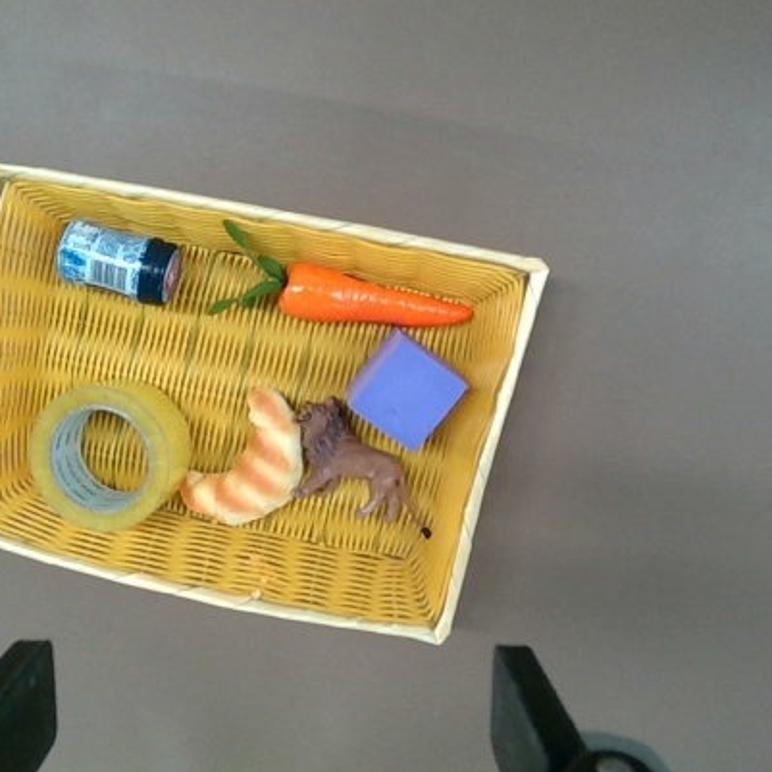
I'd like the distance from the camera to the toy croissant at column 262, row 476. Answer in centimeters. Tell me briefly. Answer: In camera coordinates, the toy croissant at column 262, row 476 has a depth of 57.6cm.
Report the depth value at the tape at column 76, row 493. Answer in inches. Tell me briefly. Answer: Measured from the camera, the tape at column 76, row 493 is 22.8in away.
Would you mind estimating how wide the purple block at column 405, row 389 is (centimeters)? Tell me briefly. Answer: To grasp the purple block at column 405, row 389, the gripper must open about 6.6cm.
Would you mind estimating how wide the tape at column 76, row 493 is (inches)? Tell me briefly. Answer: A grasp on the tape at column 76, row 493 requires a jaw opening of about 4.7in.
